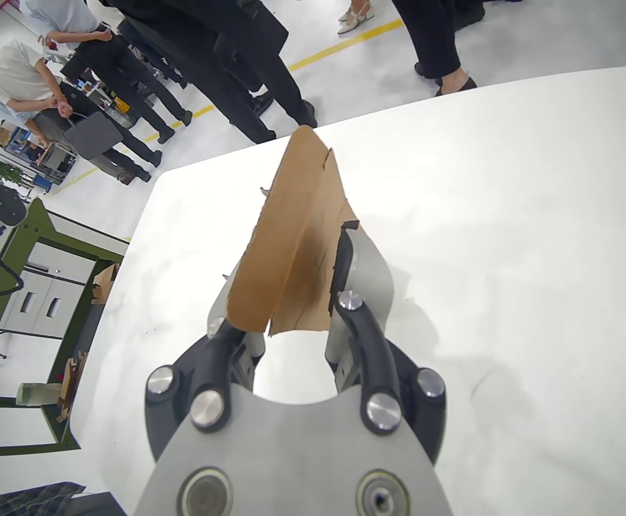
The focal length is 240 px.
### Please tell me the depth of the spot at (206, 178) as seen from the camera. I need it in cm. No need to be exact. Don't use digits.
forty-seven centimetres

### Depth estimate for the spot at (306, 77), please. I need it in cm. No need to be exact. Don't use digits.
one hundred fifty-six centimetres

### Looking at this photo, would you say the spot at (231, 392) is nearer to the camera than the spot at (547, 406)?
yes

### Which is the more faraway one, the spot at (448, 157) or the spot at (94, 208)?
the spot at (94, 208)

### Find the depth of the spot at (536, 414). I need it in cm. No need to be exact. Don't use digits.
fourteen centimetres

